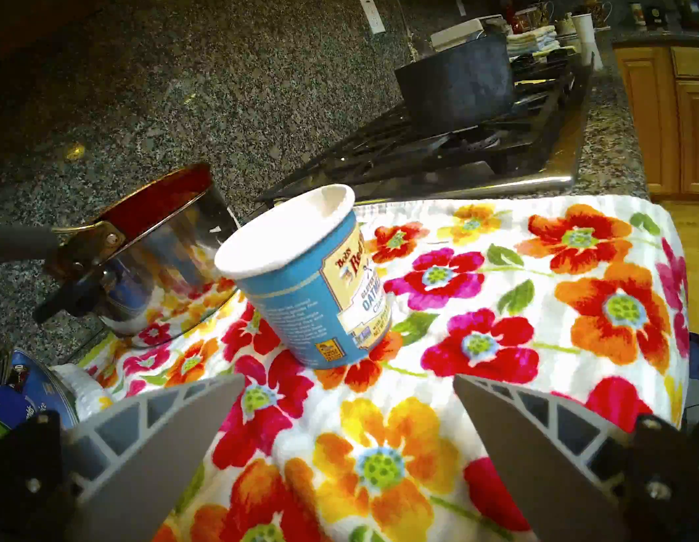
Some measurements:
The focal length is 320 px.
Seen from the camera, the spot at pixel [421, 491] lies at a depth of 0.110 metres.
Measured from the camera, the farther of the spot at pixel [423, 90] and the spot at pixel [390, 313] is the spot at pixel [423, 90].
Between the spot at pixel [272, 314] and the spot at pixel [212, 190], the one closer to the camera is the spot at pixel [272, 314].
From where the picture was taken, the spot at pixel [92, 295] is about 0.239 metres away.
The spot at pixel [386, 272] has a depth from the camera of 0.250 metres.
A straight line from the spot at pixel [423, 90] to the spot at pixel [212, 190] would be 0.275 metres long.
